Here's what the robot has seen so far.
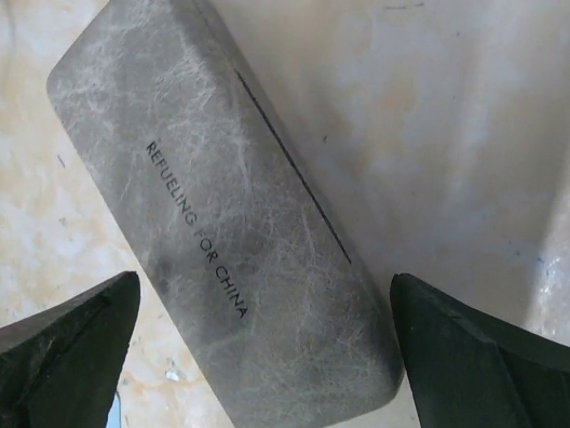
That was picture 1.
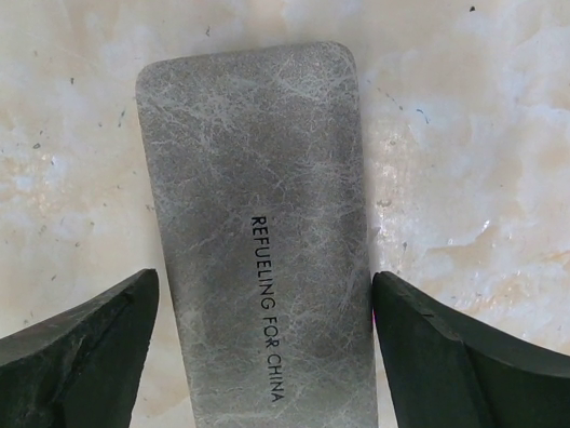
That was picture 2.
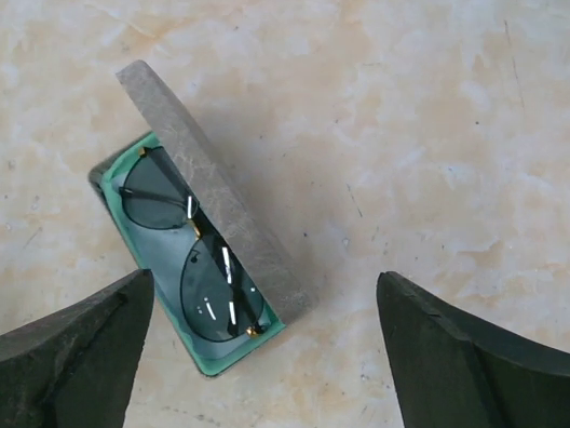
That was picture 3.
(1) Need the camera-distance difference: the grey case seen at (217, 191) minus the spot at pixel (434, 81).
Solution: -9.3 centimetres
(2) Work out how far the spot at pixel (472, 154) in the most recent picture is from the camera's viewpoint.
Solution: 27.8 centimetres
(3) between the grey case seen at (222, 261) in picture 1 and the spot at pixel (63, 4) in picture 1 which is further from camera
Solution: the spot at pixel (63, 4) in picture 1
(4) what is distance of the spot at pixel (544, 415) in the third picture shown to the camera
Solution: 6.1 centimetres
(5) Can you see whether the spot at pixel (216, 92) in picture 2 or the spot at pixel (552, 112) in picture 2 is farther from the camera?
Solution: the spot at pixel (552, 112) in picture 2
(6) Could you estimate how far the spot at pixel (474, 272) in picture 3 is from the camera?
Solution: 26.1 centimetres
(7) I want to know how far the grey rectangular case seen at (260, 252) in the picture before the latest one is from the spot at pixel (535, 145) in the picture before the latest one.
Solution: 11.2 centimetres
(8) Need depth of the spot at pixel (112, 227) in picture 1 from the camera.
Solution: 20.2 centimetres
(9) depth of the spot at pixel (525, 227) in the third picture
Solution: 26.4 centimetres
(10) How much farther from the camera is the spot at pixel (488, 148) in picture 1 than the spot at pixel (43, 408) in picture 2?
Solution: 6.2 centimetres
